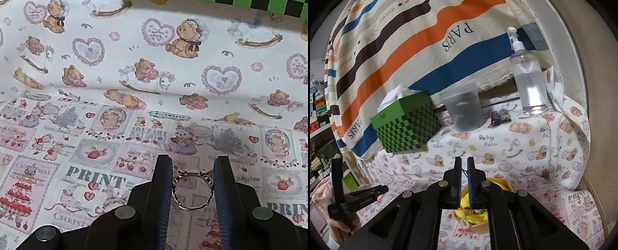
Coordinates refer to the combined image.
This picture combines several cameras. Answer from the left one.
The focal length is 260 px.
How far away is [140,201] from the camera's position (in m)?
0.093

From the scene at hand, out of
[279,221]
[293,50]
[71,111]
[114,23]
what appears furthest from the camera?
[71,111]

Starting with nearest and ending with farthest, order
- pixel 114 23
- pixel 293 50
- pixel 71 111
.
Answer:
pixel 293 50 < pixel 114 23 < pixel 71 111

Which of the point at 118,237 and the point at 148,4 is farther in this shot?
the point at 148,4

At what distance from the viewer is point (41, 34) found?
250mm

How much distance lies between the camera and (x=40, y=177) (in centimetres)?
22.2

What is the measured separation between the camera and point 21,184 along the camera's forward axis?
0.219 meters

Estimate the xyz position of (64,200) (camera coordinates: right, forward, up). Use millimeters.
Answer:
(-77, 207, -65)

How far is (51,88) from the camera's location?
29.8 cm

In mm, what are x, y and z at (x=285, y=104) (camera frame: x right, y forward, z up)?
(131, 239, 19)

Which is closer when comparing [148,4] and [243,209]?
[243,209]

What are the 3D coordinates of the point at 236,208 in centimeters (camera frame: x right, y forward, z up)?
(2.7, 8.2, -2.9)

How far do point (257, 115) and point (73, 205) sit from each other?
0.666 feet

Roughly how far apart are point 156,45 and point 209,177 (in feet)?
0.415

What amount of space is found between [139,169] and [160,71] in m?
0.093

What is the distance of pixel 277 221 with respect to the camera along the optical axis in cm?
7.0

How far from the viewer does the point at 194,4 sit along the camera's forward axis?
0.637ft

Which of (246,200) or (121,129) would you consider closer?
(246,200)

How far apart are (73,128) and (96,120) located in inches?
1.05

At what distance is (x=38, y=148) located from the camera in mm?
250

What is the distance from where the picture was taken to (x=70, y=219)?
0.195 metres

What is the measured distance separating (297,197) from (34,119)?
0.945ft

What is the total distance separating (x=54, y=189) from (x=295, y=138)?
24.5 cm
